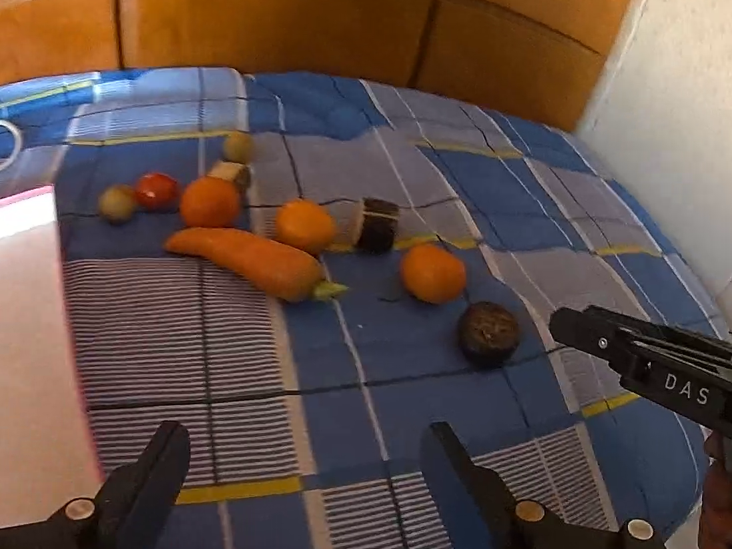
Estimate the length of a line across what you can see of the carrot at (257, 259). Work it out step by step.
True span ~ 2.6 cm
Endpoints: (248, 280), (266, 239)
Apparent span = sqrt((266 - 248)**2 + (280 - 239)**2) = 45 px
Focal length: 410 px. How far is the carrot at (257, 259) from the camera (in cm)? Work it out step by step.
Distance = focal length * true span / apparent span = 410 * 2.6 / 45 = 23.7 cm
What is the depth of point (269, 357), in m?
0.215
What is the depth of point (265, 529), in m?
0.159
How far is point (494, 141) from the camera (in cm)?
43.5
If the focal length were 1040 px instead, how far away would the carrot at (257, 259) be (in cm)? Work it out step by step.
Distance = focal length * true span / apparent span = 1040 * 2.6 / 45 = 60.1 cm
